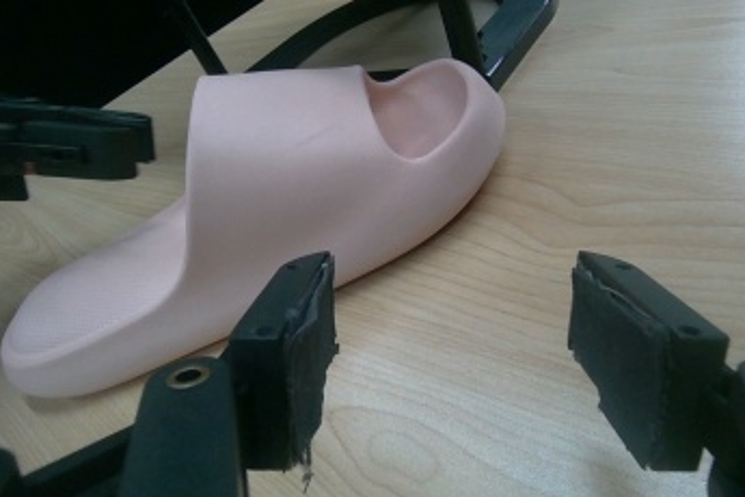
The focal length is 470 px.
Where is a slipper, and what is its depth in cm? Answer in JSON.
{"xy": [281, 184], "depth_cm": 17.7}
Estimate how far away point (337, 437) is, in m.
0.156
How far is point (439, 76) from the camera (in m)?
0.224
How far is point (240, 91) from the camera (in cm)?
18.3
